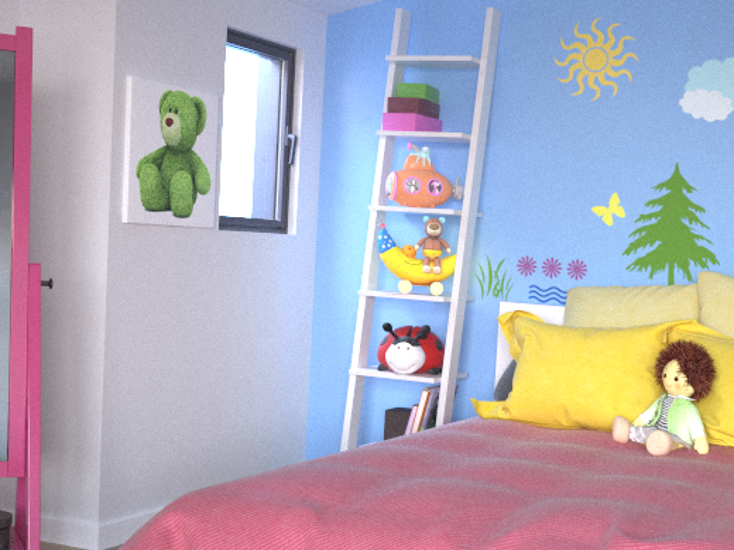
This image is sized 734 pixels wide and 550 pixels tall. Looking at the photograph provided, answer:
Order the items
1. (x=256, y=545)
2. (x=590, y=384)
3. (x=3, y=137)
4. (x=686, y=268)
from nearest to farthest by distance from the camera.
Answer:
(x=256, y=545), (x=3, y=137), (x=590, y=384), (x=686, y=268)

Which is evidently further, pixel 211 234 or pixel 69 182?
pixel 211 234

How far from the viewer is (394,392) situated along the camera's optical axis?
4.78m

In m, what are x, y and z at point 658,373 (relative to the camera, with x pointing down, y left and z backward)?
(0.28, -0.84, -3.52)

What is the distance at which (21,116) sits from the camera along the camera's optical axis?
3.31 metres

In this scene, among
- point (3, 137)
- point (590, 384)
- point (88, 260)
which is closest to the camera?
point (3, 137)

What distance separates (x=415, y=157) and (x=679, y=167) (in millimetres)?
934

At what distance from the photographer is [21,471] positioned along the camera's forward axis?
326 centimetres

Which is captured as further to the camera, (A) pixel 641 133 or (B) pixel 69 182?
(A) pixel 641 133

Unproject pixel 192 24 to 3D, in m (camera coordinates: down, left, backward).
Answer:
(-0.80, 0.55, -4.18)

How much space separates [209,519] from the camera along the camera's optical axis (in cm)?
264

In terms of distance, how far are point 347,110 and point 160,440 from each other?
1.50 m

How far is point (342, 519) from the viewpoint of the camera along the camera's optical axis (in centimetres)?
257

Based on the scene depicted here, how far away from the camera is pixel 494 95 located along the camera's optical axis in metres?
4.59

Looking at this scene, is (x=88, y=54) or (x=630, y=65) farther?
(x=630, y=65)

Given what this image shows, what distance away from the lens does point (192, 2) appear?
13.7ft

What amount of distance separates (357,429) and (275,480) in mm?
1762

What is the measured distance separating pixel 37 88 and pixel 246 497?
1.82m

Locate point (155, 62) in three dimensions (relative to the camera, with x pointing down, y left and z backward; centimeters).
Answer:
(-66, 65, -403)

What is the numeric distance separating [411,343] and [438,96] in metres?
0.96

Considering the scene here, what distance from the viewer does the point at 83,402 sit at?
12.9ft

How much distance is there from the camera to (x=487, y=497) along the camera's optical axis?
2670mm

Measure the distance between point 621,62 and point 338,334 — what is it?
150 cm
